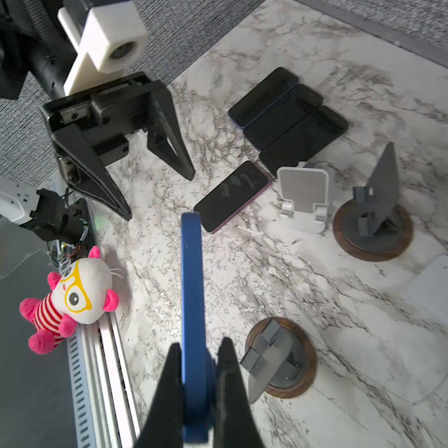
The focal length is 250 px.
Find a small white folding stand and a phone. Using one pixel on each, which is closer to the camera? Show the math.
Small white folding stand: at (305, 181), depth ~ 34.9 cm
Phone: at (245, 184), depth ~ 47.4 cm
Comparison: 34.9 < 47.4
Closer to the camera: small white folding stand
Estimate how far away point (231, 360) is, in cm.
8.2
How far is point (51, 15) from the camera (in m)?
0.202
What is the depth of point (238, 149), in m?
0.526
